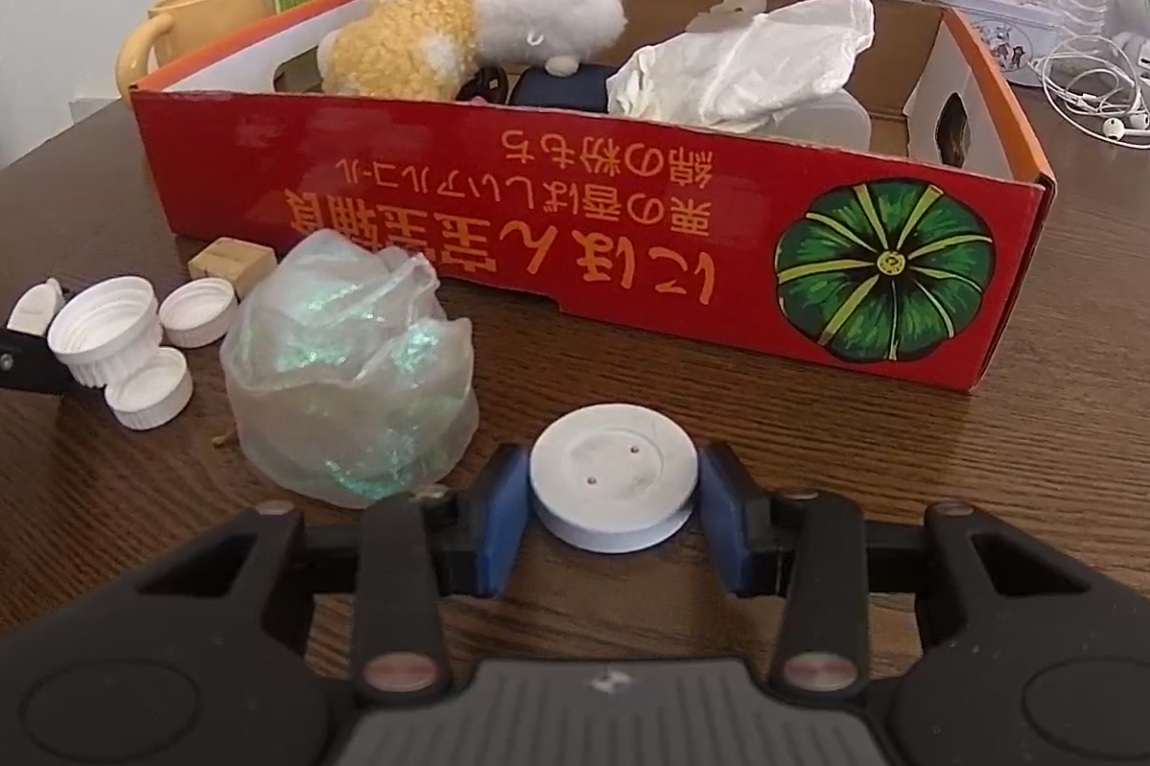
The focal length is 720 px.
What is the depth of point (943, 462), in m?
0.175
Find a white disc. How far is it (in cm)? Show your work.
Position in the image: (615, 470)
Edges: (613, 404), (613, 552)
Apparent span = 552 - 404 = 148 px
Actual span ~ 3.1 cm
Distance from the camera = focal length * actual span / apparent span = 720 * 3.1 / 148 = 15.1 cm
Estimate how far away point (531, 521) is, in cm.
15.0
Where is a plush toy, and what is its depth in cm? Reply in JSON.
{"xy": [445, 15], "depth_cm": 27.8}
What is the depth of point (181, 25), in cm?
38.6
